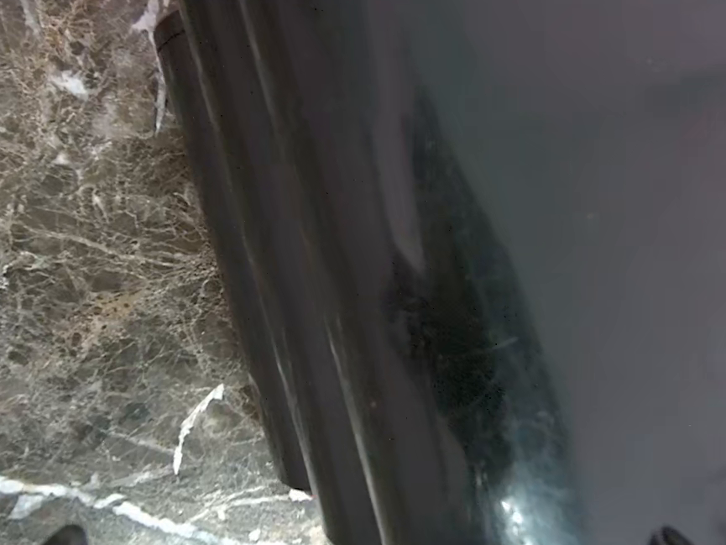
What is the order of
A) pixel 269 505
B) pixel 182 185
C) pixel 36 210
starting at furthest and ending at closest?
pixel 269 505 > pixel 182 185 > pixel 36 210

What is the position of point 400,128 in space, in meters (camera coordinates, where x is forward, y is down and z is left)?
(0.113, -0.027, -0.008)

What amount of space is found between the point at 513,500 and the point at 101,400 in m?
0.201

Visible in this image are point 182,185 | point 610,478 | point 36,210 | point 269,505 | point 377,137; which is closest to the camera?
point 377,137

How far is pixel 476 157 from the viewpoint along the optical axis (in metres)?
0.118

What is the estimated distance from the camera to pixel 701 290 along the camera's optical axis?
0.155 meters

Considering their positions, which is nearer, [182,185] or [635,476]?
[635,476]

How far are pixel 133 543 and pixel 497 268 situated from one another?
0.750 feet

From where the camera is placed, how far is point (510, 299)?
121 millimetres

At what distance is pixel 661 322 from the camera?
0.146 m

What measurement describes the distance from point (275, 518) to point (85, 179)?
180mm

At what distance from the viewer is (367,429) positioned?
0.422ft

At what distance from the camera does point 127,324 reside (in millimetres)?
261

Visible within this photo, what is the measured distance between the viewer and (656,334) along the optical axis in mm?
145

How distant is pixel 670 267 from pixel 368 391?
0.087 meters

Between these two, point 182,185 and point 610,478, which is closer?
point 610,478

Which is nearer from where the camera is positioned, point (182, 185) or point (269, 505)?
point (182, 185)

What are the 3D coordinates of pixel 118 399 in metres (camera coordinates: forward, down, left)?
(0.261, 0.053, 0.111)

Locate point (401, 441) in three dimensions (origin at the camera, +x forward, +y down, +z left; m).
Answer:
(0.124, 0.034, -0.008)

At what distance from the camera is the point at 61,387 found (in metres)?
0.251

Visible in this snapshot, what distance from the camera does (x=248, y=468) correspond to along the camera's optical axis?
11.31 inches

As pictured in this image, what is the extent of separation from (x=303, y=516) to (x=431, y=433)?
8.00 inches

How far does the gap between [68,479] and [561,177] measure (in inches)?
9.38
